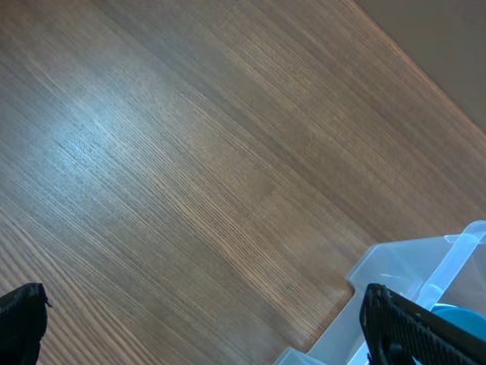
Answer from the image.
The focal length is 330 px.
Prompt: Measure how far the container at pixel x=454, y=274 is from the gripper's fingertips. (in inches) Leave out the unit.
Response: 10

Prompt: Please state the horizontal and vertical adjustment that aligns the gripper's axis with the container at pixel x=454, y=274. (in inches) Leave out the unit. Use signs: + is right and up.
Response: (8, -4)

